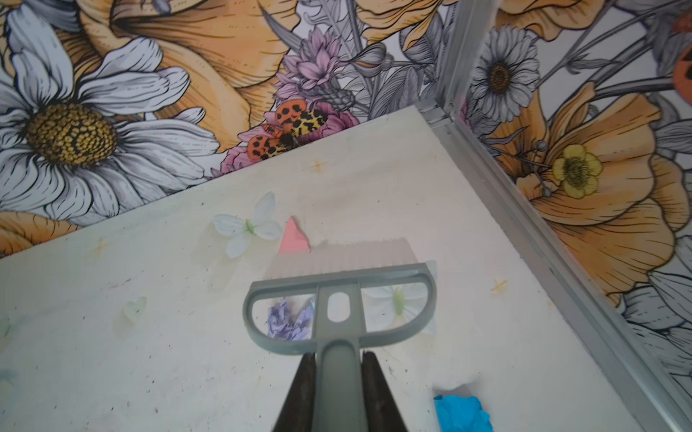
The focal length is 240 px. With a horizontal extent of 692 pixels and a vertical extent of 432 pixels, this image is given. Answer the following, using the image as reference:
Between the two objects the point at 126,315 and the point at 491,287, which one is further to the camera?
the point at 126,315

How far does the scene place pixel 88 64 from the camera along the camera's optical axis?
0.265 meters

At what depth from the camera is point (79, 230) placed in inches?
17.00

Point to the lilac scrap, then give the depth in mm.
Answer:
[285, 321], 301 mm

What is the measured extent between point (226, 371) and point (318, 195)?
25.1cm

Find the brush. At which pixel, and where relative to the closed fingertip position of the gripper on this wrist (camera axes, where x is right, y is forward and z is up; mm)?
(339, 292), offset (1, 19, 23)

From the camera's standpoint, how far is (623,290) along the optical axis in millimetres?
298

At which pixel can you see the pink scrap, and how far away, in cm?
(293,239), 35.3 cm

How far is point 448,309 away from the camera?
294 millimetres

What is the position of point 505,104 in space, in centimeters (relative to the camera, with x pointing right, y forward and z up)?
(25.6, 37.2, 17.9)

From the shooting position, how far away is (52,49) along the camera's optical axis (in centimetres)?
24.7

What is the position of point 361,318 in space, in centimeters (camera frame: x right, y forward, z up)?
(0.9, 10.0, -3.4)

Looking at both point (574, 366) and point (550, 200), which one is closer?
point (574, 366)

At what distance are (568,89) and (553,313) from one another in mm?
246

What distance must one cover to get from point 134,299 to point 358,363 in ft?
1.330

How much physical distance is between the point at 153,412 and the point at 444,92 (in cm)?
62.7

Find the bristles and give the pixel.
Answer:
[337, 257]

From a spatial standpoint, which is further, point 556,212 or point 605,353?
point 556,212

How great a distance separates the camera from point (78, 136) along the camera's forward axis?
12.46 inches

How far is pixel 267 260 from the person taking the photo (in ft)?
1.144

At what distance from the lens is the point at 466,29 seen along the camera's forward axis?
0.367m
